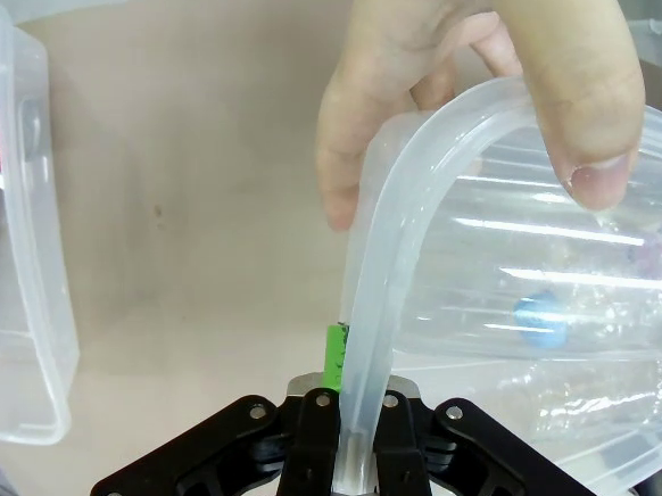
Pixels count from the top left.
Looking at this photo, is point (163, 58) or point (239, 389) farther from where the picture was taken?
point (239, 389)
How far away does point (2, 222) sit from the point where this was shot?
28.4 cm
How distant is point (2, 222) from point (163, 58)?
20.4 cm
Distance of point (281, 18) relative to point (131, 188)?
17.7 cm
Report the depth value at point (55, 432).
24.8 cm
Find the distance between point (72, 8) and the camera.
24.4 cm
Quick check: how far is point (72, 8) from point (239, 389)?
37.6 cm
